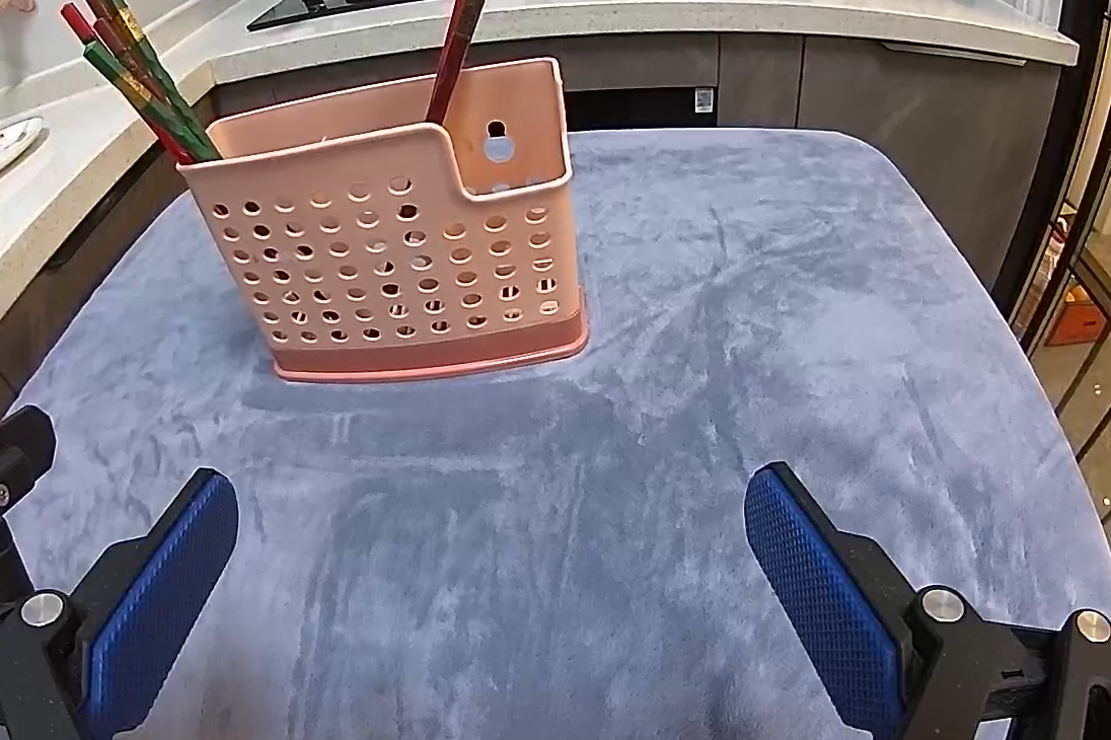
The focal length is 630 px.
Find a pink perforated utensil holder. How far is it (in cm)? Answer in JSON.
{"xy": [402, 259], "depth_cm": 29.6}
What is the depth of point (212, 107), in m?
0.78
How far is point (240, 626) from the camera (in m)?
0.24
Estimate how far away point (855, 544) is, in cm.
8.4
